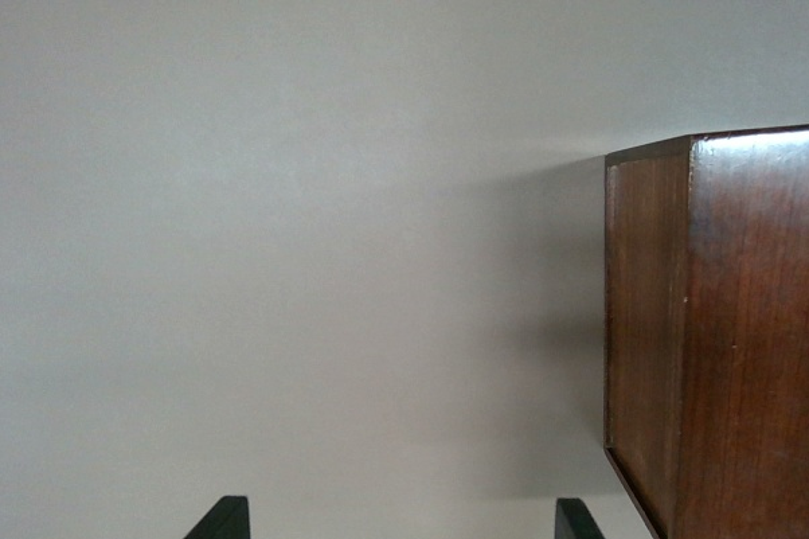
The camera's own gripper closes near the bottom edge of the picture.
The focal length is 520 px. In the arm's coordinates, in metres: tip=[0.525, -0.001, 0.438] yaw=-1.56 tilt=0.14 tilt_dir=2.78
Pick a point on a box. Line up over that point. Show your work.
Box: pixel (733, 343)
Going straight down, the gripper lands at: (444, 298)
Gap right in the picture ≈ 0.219 m
Gap up in the picture ≈ -0.002 m
Picture right, in the arm's axes = (cos(yaw), sin(yaw)) = (cos(-1.56), sin(-1.56)) = (0.011, -1.000)
Picture up, in the arm's axes = (-sin(yaw), cos(yaw)) = (1.000, 0.011)
Move = gap right × picture right + gap up × picture up = 0.219 × (0.011, -1.000) + (-0.002) × (1.000, 0.011) = (0.000, -0.219) m
Goal = tip + move = (0.525, -0.001) + (0.000, -0.219) = (0.525, -0.220) m
Length of the move = √(0.000² + (-0.219)²) = 0.219 m
Lined up before moving (within 0.02 m)? 0.219 ≥ 0.02, so no
